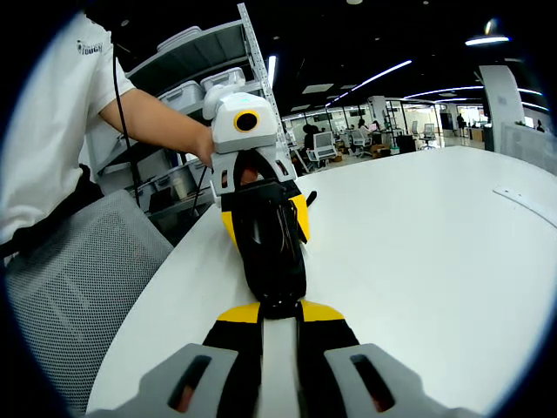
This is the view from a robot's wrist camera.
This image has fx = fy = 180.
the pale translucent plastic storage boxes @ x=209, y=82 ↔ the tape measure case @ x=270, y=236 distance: 132 centimeters.
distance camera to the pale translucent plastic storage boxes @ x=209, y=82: 94 centimeters.
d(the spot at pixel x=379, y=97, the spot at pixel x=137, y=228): 648 centimeters.
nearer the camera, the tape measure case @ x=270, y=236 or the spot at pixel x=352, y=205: The tape measure case @ x=270, y=236.
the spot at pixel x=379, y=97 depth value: 433 centimeters.
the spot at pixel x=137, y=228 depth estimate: 25 centimeters.
